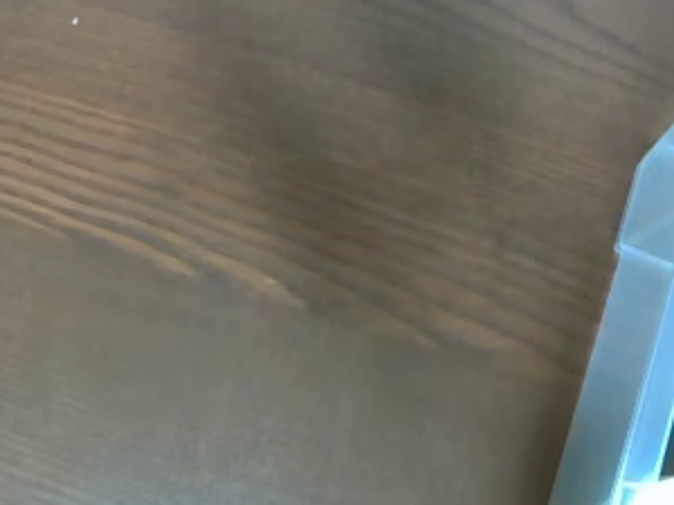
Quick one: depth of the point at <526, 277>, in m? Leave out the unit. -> 0.416
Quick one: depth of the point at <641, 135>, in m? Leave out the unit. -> 0.450
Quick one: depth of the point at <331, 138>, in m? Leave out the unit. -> 0.428
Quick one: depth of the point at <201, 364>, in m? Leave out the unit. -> 0.384
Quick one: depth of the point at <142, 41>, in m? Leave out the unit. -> 0.434
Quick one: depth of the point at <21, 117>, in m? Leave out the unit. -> 0.412
